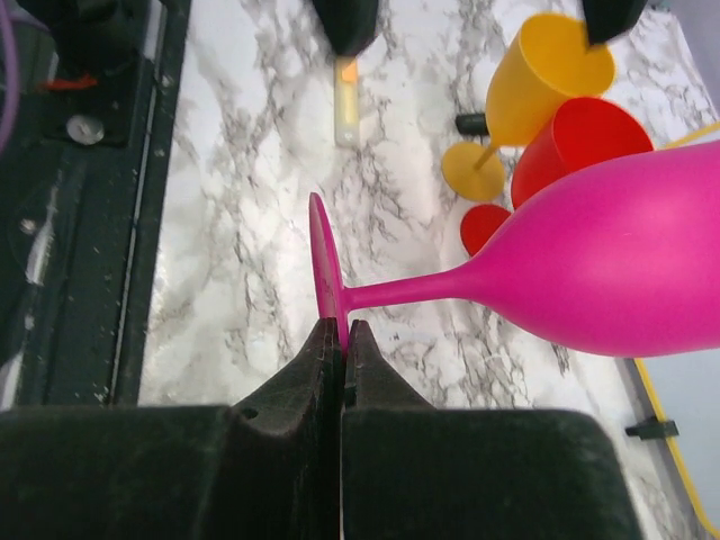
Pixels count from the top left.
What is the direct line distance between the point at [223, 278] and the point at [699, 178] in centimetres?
around 33.8 cm
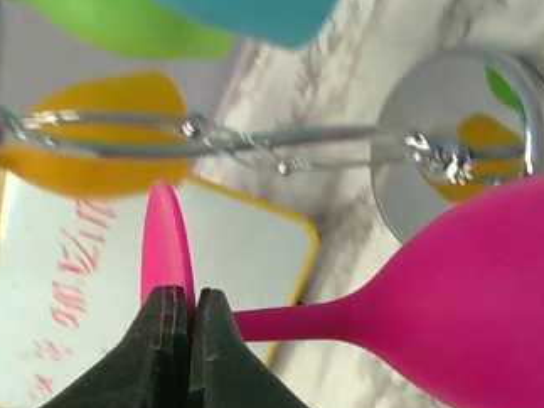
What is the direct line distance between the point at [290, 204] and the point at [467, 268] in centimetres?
around 45.5 cm
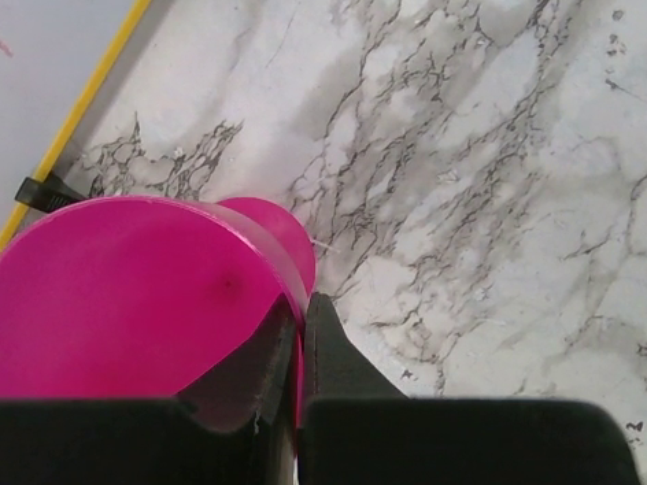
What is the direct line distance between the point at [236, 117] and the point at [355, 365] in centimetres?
around 22.5 cm
